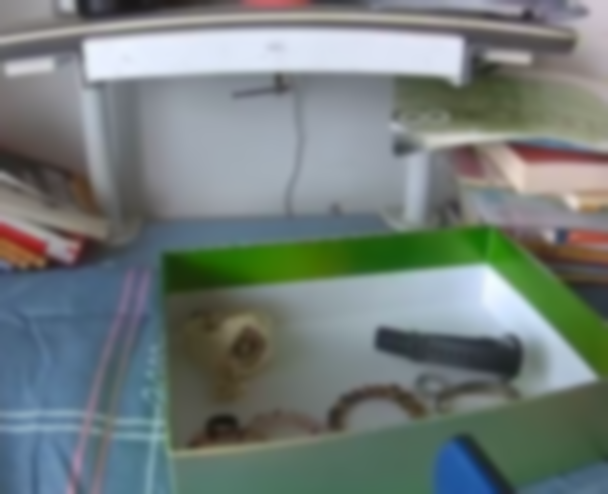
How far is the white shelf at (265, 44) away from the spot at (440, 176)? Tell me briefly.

My estimate is 14.2 inches.

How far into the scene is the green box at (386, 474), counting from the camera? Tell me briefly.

About 10.4 inches from the camera.

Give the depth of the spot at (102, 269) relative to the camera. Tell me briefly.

It's 19.7 inches away.

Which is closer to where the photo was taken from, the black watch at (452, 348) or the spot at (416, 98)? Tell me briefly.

The black watch at (452, 348) is the nearer one.

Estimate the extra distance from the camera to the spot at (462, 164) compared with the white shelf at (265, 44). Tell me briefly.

7.0 inches more distance.

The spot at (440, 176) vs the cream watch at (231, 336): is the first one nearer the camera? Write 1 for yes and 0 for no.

0

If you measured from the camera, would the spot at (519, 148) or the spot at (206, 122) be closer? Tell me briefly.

Going with the spot at (519, 148).

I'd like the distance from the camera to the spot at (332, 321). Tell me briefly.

I'd estimate 18.0 inches.

